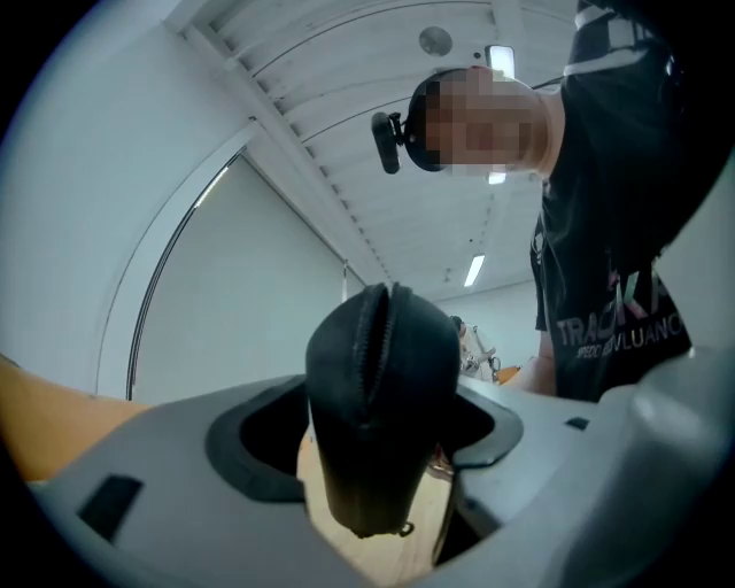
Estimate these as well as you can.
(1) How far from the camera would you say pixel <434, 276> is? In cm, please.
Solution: about 350.7 cm
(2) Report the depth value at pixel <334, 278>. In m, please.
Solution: about 2.007 m
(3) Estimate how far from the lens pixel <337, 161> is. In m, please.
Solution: about 1.415 m
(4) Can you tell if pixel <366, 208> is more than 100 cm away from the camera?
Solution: yep
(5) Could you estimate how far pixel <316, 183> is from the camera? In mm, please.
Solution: about 1399 mm
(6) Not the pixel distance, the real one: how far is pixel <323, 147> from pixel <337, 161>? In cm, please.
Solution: about 18.6 cm
